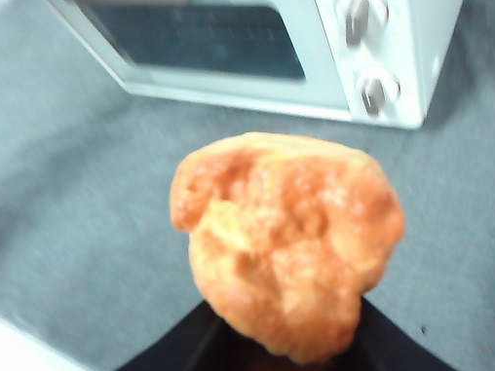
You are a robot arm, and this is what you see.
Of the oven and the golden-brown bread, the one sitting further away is the oven.
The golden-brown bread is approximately 4.6 cm in width.
